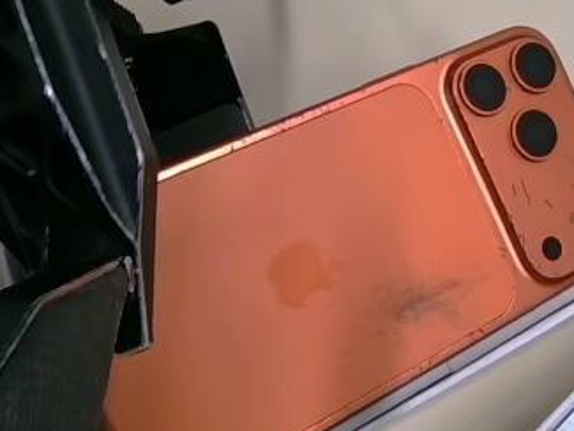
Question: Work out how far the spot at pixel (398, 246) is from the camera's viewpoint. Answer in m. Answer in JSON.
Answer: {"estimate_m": 0.199}

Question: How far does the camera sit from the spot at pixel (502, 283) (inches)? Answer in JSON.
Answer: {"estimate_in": 8.0}

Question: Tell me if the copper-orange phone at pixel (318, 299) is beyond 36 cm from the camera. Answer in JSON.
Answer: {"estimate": false}

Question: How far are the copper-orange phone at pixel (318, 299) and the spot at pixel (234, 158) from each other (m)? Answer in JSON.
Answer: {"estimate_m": 0.045}

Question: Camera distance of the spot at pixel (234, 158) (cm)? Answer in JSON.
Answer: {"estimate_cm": 19.2}

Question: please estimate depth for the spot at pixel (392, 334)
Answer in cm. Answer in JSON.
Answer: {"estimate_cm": 19.6}

